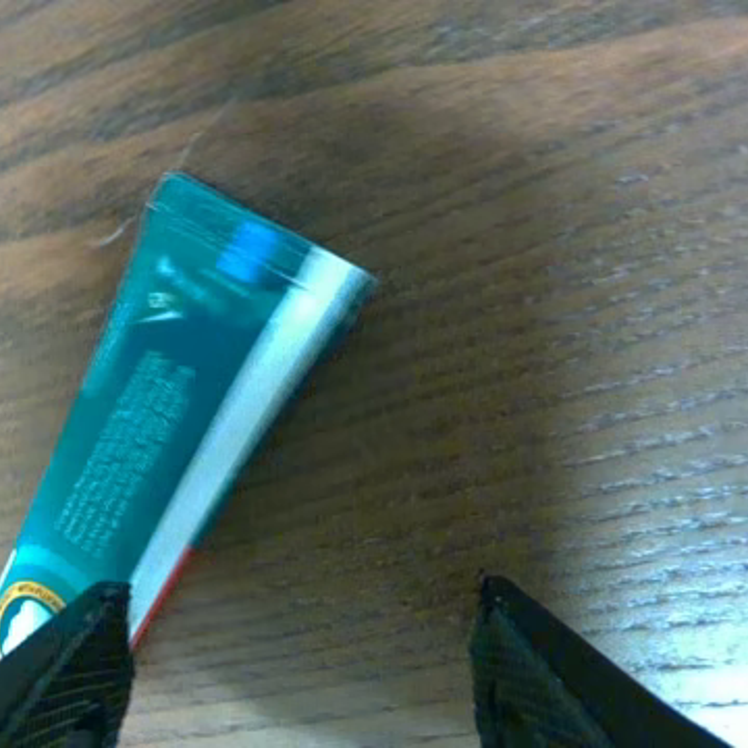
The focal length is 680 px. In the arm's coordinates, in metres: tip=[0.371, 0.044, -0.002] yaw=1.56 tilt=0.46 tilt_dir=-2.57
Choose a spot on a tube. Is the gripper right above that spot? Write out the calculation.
Tube: pixel (237, 298)
Going straight down, the gripper lands at: (296, 593)
Error right in the image ~ -0.006 m
Error up in the image ~ 0.045 m
Image right, in the arm's axes = (cos(yaw), sin(yaw)) = (cos(1.56), sin(1.56)) = (0.011, 1.000)
Image up, in the arm's axes = (-sin(yaw), cos(yaw)) = (-1.000, 0.011)
Move = error right * image right + error up * image up = -0.006 * (0.011, 1.000) + 0.045 * (-1.000, 0.011) = (-0.045, -0.006) m
Target = tip + move = (0.371, 0.044) + (-0.045, -0.006) = (0.326, 0.038) m
Length of the move = sqrt((-0.045)**2 + (-0.006)**2) = 0.045 m
Lined up (within 0.02 m)? 0.045 >= 0.02, so no
